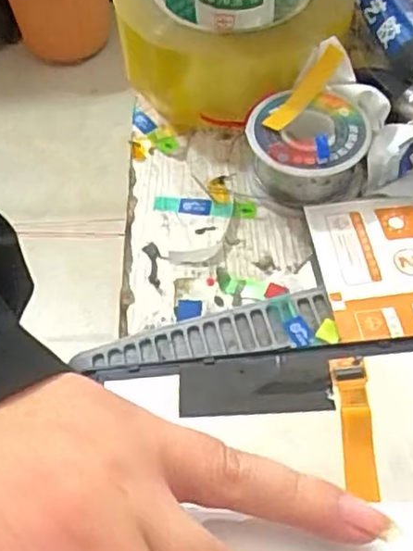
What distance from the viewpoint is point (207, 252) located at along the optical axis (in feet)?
0.93

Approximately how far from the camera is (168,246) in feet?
0.94

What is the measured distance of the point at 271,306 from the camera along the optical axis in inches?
10.35

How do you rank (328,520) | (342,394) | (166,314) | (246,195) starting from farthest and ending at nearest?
(246,195)
(166,314)
(342,394)
(328,520)

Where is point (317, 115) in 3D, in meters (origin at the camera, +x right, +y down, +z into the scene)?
(0.051, -0.073, 0.289)

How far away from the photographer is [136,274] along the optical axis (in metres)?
0.28

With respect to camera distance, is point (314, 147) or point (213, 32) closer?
point (314, 147)

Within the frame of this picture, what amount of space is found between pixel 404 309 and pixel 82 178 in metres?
1.10

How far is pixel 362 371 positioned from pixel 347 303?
0.04 meters

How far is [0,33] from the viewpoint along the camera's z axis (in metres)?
1.55

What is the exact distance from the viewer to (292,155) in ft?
0.90

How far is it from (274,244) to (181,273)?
44mm

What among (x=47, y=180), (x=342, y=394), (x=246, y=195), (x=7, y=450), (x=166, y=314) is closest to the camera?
(x=7, y=450)

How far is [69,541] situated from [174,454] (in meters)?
0.04

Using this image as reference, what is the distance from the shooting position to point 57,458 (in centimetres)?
16.8

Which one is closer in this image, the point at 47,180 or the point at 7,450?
the point at 7,450

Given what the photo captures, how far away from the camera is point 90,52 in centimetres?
155.6

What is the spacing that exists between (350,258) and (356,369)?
0.06 meters

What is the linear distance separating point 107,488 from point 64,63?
1.56 metres

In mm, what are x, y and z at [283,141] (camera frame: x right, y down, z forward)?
(34, -59, 279)

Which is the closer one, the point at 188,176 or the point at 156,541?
the point at 156,541

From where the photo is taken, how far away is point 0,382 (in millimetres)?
185

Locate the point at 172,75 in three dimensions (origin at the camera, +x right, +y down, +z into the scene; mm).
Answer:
(-17, -102, 321)
